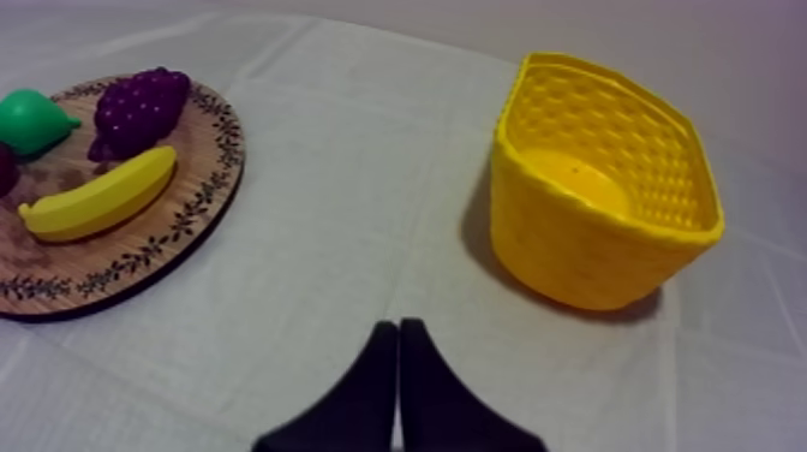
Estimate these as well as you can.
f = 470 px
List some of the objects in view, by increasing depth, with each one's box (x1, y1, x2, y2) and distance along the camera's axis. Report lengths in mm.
- round wooden tray: [0, 77, 244, 321]; 254 mm
- yellow toy banana: [18, 147, 177, 242]; 294 mm
- green toy fruit: [0, 89, 80, 156]; 311 mm
- purple toy grapes: [88, 67, 191, 162]; 336 mm
- yellow basket: [491, 54, 724, 310]; 440 mm

